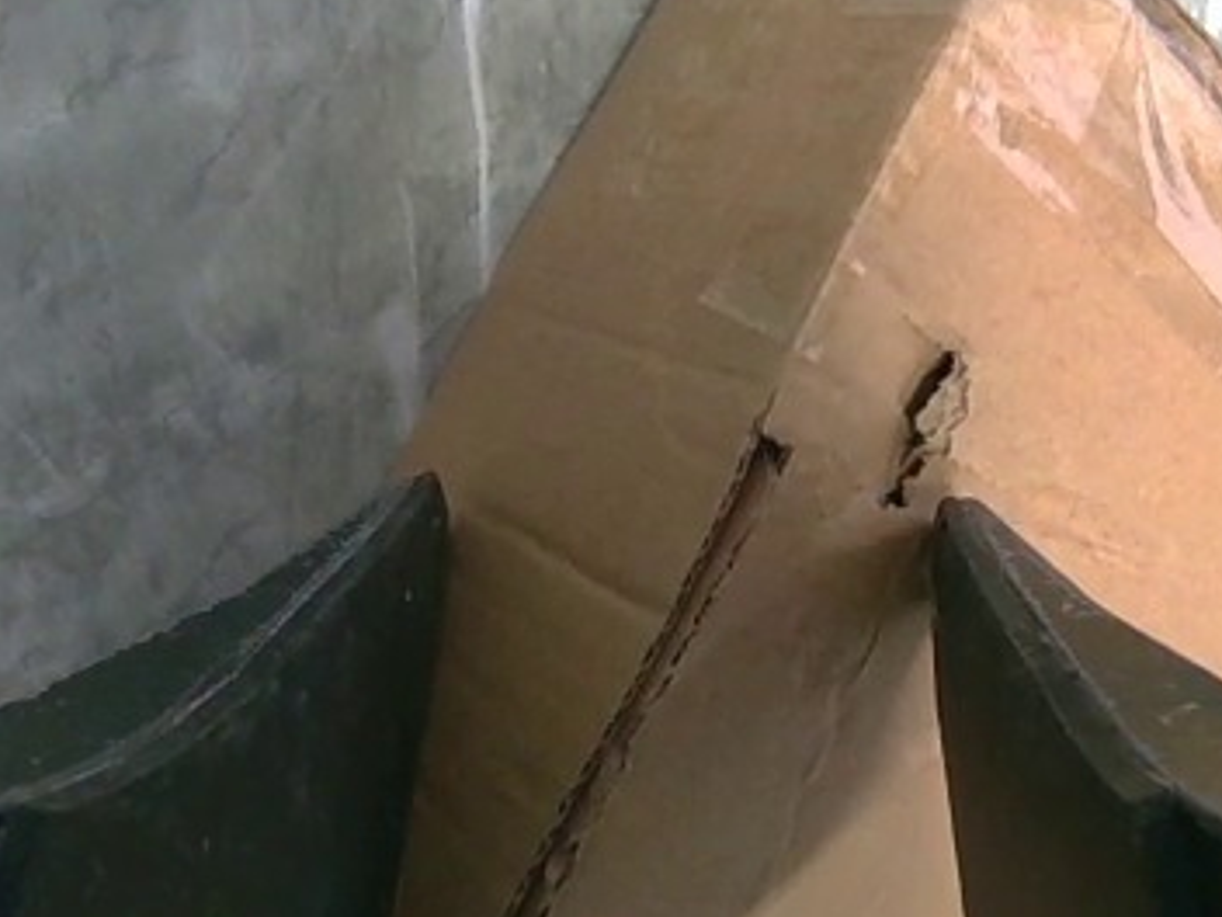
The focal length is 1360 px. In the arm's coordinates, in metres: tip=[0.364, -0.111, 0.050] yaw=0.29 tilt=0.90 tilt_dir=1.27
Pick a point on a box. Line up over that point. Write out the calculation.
Box: at (921, 213)
Going straight down, the gripper lands at: (687, 520)
Offset right in the picture ≈ 0.011 m
Offset up in the picture ≈ 0.034 m
Picture right, in the arm's axes = (cos(yaw), sin(yaw)) = (cos(0.29), sin(0.29)) = (0.958, 0.286)
Picture up, in the arm's axes = (-sin(yaw), cos(yaw)) = (-0.286, 0.958)
Move = offset right × picture right + offset up × picture up = 0.011 × (0.958, 0.286) + 0.034 × (-0.286, 0.958) = (0.001, 0.036) m
Target = tip + move = (0.364, -0.111) + (0.001, 0.036) = (0.365, -0.075) m
Length of the move = √(0.001² + 0.036²) = 0.036 m
Lined up already (within 0.02 m)? 0.036 ≥ 0.02, so no
